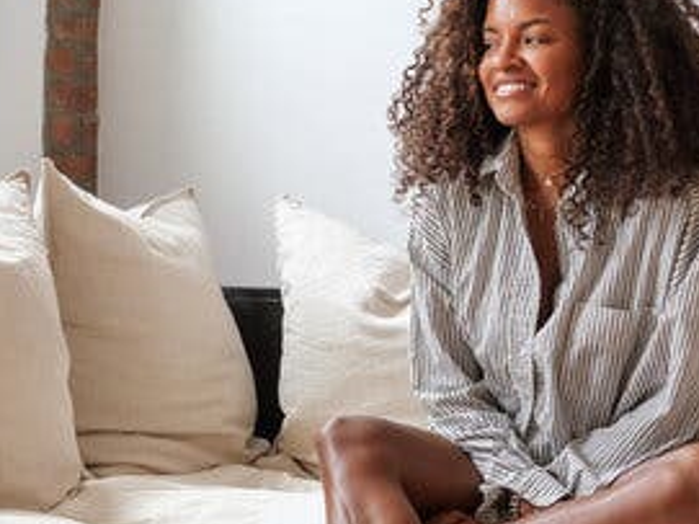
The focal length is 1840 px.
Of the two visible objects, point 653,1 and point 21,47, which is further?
point 21,47

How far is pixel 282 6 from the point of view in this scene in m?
4.03

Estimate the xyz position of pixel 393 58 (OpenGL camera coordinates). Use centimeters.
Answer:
(9, 42, -384)

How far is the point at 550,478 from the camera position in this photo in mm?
2602

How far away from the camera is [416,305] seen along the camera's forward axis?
2.86m

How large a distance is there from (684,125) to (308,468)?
3.14 ft

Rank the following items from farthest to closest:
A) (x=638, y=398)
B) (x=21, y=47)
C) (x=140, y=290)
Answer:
(x=21, y=47) > (x=140, y=290) > (x=638, y=398)

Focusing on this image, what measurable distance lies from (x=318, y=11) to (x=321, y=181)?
37 centimetres

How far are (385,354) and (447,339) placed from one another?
410 mm

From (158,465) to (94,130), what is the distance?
135 centimetres

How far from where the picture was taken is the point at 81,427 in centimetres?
316

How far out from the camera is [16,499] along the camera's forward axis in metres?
2.73

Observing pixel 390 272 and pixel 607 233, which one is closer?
pixel 607 233

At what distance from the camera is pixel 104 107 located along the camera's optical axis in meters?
4.30

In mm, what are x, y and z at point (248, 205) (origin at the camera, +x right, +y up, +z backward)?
(-222, 125, -4058)

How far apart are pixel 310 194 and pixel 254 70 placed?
33cm

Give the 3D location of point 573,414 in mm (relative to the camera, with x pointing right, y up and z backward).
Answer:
(324, -220, -2679)

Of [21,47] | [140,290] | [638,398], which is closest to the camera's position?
[638,398]

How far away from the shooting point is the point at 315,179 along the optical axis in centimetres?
395

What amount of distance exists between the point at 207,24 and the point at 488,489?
178 cm

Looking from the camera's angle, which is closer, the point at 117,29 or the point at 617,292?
the point at 617,292

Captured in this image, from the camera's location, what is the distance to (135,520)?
276 centimetres

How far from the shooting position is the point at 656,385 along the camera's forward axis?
263 cm
